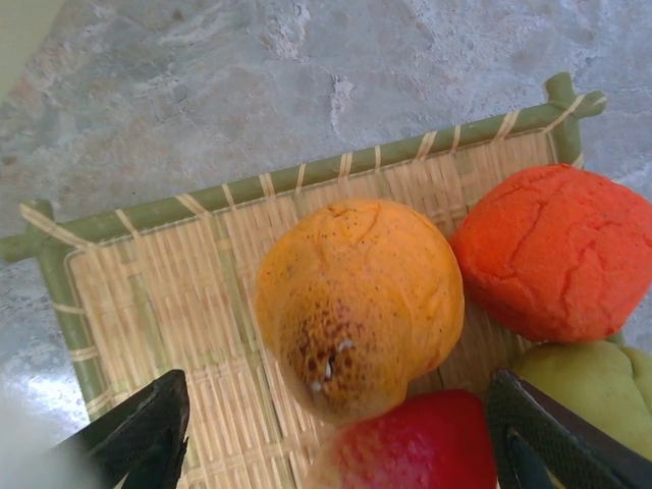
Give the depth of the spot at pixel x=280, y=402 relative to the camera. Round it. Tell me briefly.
The spot at pixel x=280, y=402 is at a depth of 16 cm.
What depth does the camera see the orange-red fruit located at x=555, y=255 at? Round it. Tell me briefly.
The camera is separated from the orange-red fruit located at x=555, y=255 by 11 cm.
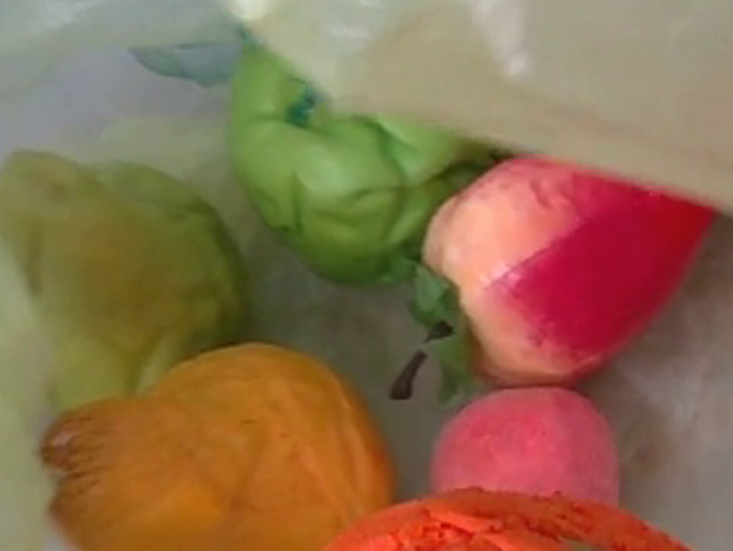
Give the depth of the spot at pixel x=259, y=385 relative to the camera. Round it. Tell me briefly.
The spot at pixel x=259, y=385 is at a depth of 22 cm.
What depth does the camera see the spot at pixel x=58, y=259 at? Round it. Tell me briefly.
The camera is separated from the spot at pixel x=58, y=259 by 23 cm.
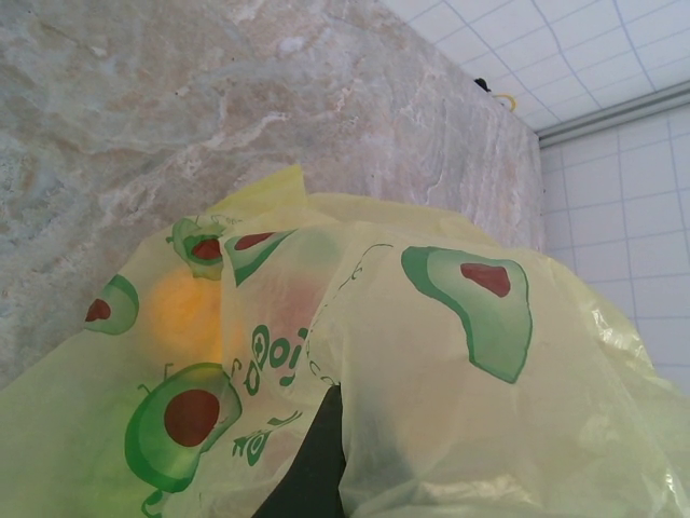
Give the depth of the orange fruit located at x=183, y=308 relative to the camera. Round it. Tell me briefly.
The orange fruit located at x=183, y=308 is at a depth of 25 cm.
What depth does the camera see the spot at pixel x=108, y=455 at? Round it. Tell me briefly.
The camera is separated from the spot at pixel x=108, y=455 by 21 cm.
